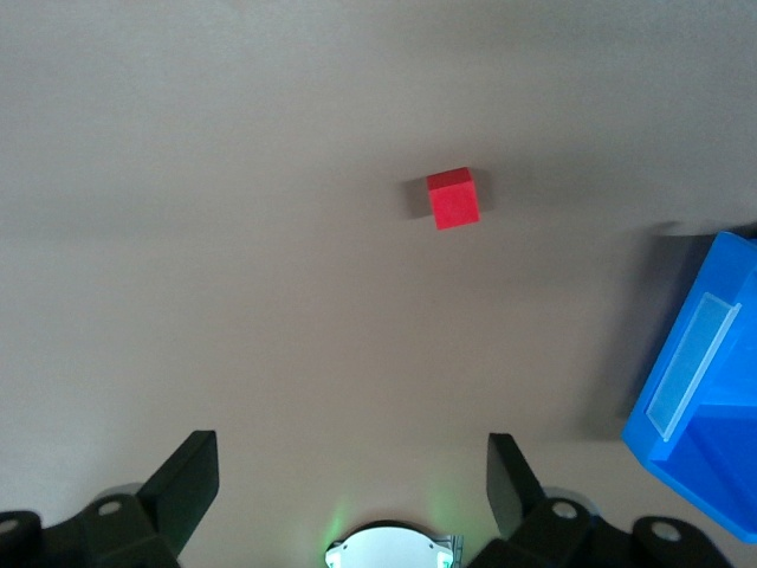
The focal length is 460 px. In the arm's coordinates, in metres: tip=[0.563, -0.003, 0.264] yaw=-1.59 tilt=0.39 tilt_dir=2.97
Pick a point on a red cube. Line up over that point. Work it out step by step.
Red cube: pixel (451, 188)
Going straight down, the gripper lands at: (386, 222)
Gap right in the image: about 0.050 m
Gap up in the image: about 0.038 m
Image right, in the arm's axes = (cos(yaw), sin(yaw)) = (cos(-1.59), sin(-1.59)) = (-0.019, -1.000)
Image up, in the arm's axes = (-sin(yaw), cos(yaw)) = (1.000, -0.019)
Move = gap right * image right + gap up * image up = 0.050 * (-0.019, -1.000) + 0.038 * (1.000, -0.019) = (0.037, -0.051) m
New position = tip + move = (0.563, -0.003) + (0.037, -0.051) = (0.600, -0.054) m
Length of the move = sqrt(0.037^2 + (-0.051)^2) = 0.063 m
Lined up already (within 0.02 m)? 0.063 >= 0.02, so no
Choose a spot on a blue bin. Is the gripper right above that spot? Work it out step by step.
Blue bin: pixel (698, 363)
Going straight down, the gripper lands at: (386, 222)
Gap right in the image: about 0.265 m
Gap up in the image: about -0.110 m
Image right, in the arm's axes = (cos(yaw), sin(yaw)) = (cos(-1.59), sin(-1.59)) = (-0.019, -1.000)
Image up, in the arm's axes = (-sin(yaw), cos(yaw)) = (1.000, -0.019)
Move = gap right * image right + gap up * image up = 0.265 * (-0.019, -1.000) + (-0.110) * (1.000, -0.019) = (-0.115, -0.263) m
New position = tip + move = (0.563, -0.003) + (-0.115, -0.263) = (0.448, -0.266) m
Length of the move = sqrt((-0.115)^2 + (-0.263)^2) = 0.287 m
Lined up (within 0.02 m)? 0.287 >= 0.02, so no
